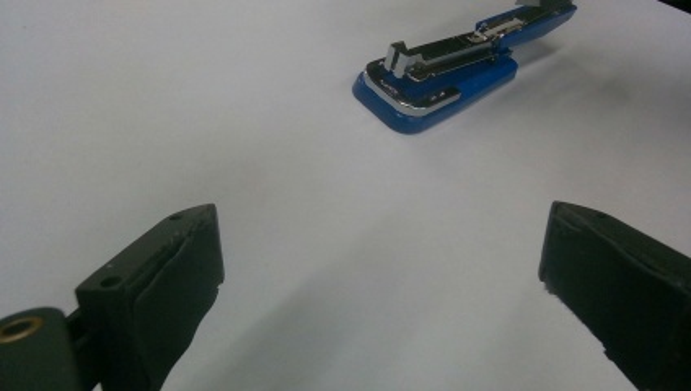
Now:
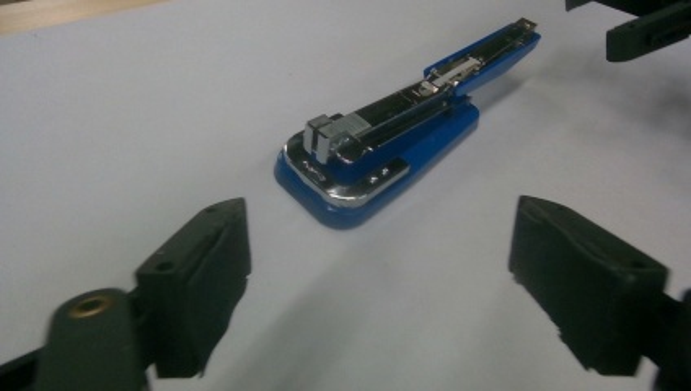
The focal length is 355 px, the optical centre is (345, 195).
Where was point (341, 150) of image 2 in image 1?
[411, 72]
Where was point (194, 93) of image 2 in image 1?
[285, 30]
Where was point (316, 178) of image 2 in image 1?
[390, 91]
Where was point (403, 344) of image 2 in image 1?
[451, 208]
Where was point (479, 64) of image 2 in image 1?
[522, 24]
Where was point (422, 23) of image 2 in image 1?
out of view
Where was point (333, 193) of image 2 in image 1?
[403, 102]
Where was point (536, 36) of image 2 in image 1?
[573, 7]
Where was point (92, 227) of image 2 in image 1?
[221, 110]
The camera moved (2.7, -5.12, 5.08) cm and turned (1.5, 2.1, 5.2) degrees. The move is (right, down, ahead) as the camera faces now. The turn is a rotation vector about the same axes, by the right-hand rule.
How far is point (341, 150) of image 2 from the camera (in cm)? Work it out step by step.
In image 1: (411, 72)
Lens distortion: small
With the camera's turn undone = (411, 72) rotated by (-1.5, -2.1, -5.2) degrees = (386, 78)
Shift in y = 78 - 150 = -72 px
Pixels from centre = 78 - 195 = -117 px
Depth = (focal length * move down - pixels from centre * move ahead) / shift = (355 * (-5.12) - (-117) * 5.08) / (-72) = (-1817.6 - (-594.36)) / (-72) = -1223.24 / (-72) = 17.0 cm
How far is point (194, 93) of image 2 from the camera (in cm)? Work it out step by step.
In image 1: (285, 30)
Lens distortion: small
With the camera's turn undone = (285, 30) rotated by (-1.5, -2.1, -5.2) degrees = (258, 47)
Shift in x = 258 - 194 = 64 px
Pixels from centre = 258 - 345 = -87 px
Depth = (focal length * move right - pixels from centre * move ahead) / shift = (355 * 2.7 - (-87) * 5.08) / 64 = (958.5 - (-441.96)) / 64 = 1400.46 / 64 = 21.9 cm
